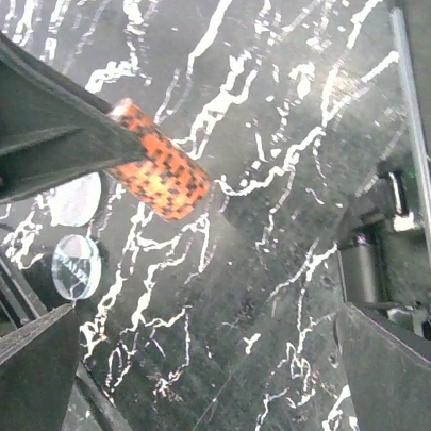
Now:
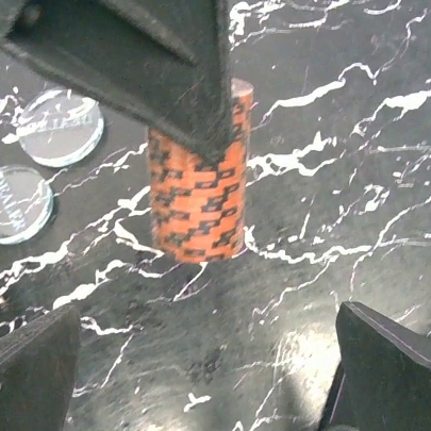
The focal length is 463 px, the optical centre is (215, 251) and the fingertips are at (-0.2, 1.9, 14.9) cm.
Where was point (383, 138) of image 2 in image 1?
[284, 18]
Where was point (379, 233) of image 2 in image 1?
[321, 108]
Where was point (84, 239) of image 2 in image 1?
[127, 263]
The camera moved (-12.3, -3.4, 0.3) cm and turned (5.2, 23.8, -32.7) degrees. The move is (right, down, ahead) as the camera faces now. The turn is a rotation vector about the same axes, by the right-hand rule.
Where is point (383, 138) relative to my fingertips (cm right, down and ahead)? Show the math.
Same point in image 1: (284, 18)
Lens distortion: small
Without the rotation = (284, 18) rotated by (-5.2, -23.8, 32.7) degrees = (198, 89)
Shift in x = 198 - 383 = -185 px
Pixels from centre = 198 - 215 = -17 px
Depth = (focal length * move right - pixels from centre * move ahead) / shift = (463 * (-12.3) - (-17) * 0.3) / (-185) = (-5694.9 - (-5.1)) / (-185) = -5689.8 / (-185) = 30.8 cm
Right of the camera = (x - centre x) * depth / focal length = (383 - 215) * 30.8 / 463 = 11.2 cm
Down from the camera = (y - centre y) * depth / focal length = (138 - 251) * 30.8 / 463 = -7.5 cm
From the fingertips = (right, down, depth) - fingertips = (11.2, -7.5, 30.8) - (-0.2, 1.9, 14.9) = (11.4, -9.4, 15.9) cm
Is that point where the fingertips would close? no
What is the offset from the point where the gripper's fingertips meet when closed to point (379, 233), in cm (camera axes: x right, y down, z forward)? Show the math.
Same point in image 1: (321, 108)
Lens distortion: small
Without the rotation = (321, 108) rotated by (-5.2, -23.8, 32.7) degrees = (182, 178)
Shift in x = 182 - 379 = -197 px
Pixels from centre = 182 - 215 = -33 px
Depth = (focal length * move right - pixels from centre * move ahead) / shift = (463 * (-12.3) - (-33) * 0.3) / (-197) = (-5694.9 - (-9.9)) / (-197) = -5685 / (-197) = 28.9 cm
Right of the camera = (x - centre x) * depth / focal length = (379 - 215) * 28.9 / 463 = 10.2 cm
Down from the camera = (y - centre y) * depth / focal length = (233 - 251) * 28.9 / 463 = -1.1 cm
From the fingertips = (right, down, depth) - fingertips = (10.2, -1.1, 28.9) - (-0.2, 1.9, 14.9) = (10.4, -3.0, 14.0) cm
Is that point where the fingertips would close? no
